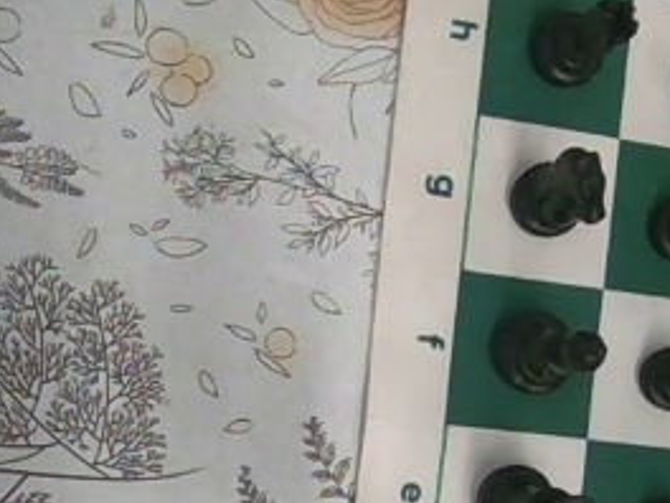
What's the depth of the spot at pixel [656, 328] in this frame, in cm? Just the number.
27.2
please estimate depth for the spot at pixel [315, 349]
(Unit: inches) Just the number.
10.0
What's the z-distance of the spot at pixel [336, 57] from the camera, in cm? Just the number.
26.2
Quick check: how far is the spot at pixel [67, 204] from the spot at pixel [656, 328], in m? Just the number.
0.145
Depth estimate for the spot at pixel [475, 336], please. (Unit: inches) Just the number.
10.3
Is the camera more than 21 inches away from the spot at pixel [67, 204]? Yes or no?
No.
